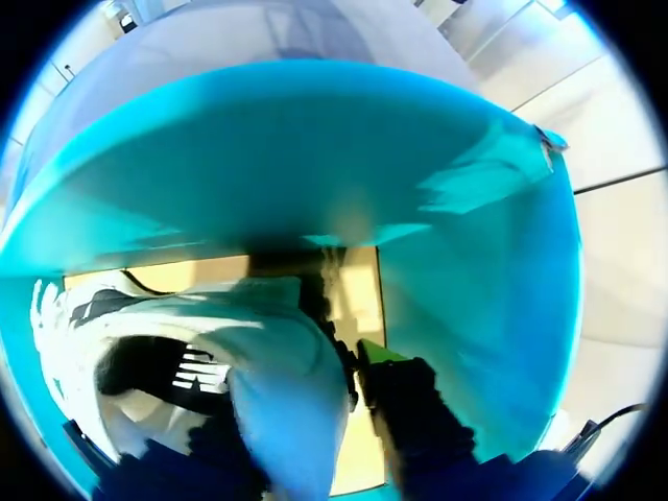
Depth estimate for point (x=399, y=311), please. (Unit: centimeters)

13.1 centimeters

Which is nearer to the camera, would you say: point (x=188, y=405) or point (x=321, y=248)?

point (x=188, y=405)

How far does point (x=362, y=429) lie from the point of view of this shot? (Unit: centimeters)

15.0 centimeters

